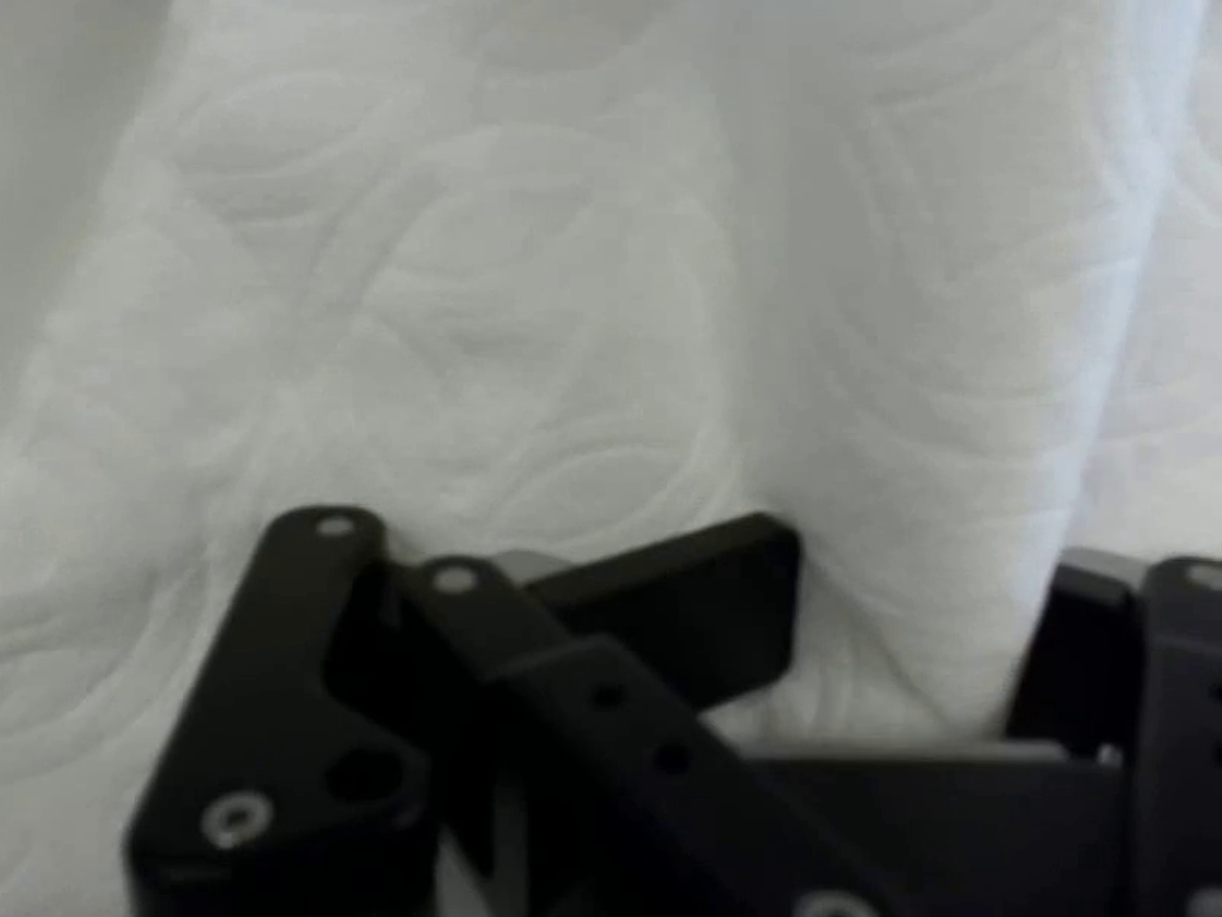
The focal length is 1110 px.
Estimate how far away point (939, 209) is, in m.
0.136
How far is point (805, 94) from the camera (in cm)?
14.1
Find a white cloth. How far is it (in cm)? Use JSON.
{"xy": [637, 180], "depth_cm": 14.9}
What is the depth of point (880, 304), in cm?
13.9
